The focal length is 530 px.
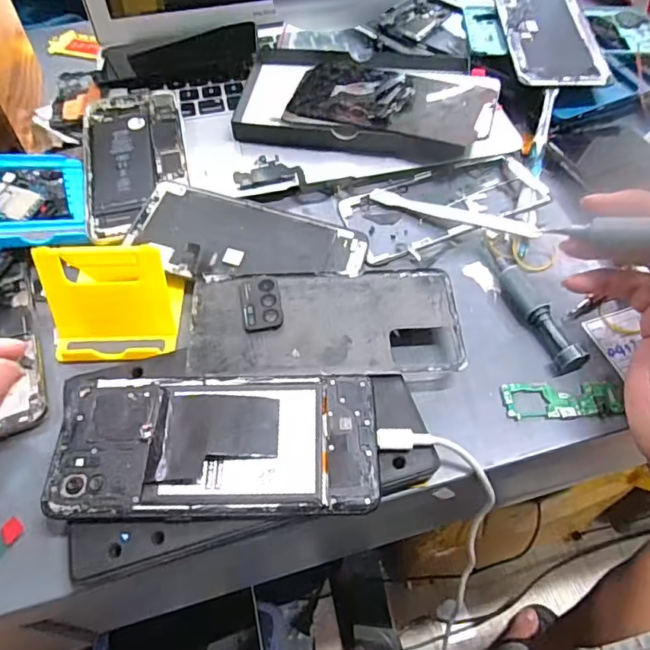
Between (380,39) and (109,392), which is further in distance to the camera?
(380,39)

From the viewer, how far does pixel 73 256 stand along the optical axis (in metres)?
0.301

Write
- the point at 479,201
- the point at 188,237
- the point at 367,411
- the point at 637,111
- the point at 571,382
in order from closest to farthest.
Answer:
the point at 367,411, the point at 571,382, the point at 188,237, the point at 479,201, the point at 637,111

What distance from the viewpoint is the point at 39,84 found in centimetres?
47.0

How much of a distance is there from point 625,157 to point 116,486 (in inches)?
17.65

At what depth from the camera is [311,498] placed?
24.9cm

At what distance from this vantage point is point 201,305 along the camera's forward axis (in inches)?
12.57

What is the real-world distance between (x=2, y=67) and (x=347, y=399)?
359mm

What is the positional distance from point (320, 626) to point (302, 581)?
0.058 meters

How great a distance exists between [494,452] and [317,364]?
0.106 metres

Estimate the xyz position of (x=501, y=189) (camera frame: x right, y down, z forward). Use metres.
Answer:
(0.131, -0.101, 0.396)

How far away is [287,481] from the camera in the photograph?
254mm

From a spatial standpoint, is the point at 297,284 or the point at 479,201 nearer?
the point at 297,284

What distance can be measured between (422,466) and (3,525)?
210 millimetres

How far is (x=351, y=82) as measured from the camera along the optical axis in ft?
1.397

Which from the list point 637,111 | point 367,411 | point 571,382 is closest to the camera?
point 367,411

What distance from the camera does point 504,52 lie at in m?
0.450

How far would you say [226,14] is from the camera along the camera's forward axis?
0.503 m

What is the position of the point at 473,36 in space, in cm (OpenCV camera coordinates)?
(13.0, -25.4, 46.7)

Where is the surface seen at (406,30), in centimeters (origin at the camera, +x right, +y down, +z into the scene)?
(7.3, -26.7, 48.2)

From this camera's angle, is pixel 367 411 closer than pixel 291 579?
Yes

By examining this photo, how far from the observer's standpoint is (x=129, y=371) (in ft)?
0.980

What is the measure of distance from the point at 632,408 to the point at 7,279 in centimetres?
38.6
